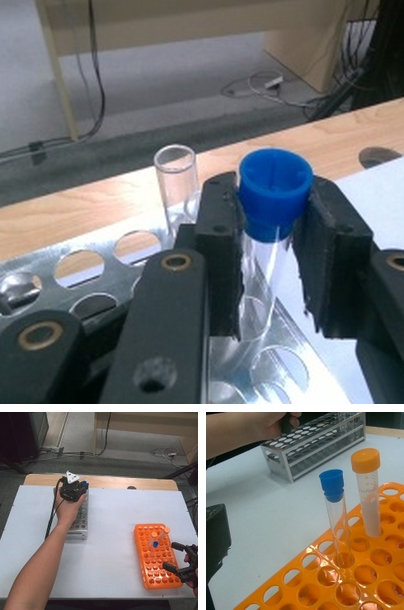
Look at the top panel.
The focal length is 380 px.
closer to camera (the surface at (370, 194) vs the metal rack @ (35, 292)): metal rack @ (35, 292)
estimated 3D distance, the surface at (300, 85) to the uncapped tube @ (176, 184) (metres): 1.9
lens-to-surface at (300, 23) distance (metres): 1.6
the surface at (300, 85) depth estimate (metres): 1.8
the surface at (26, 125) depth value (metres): 1.6
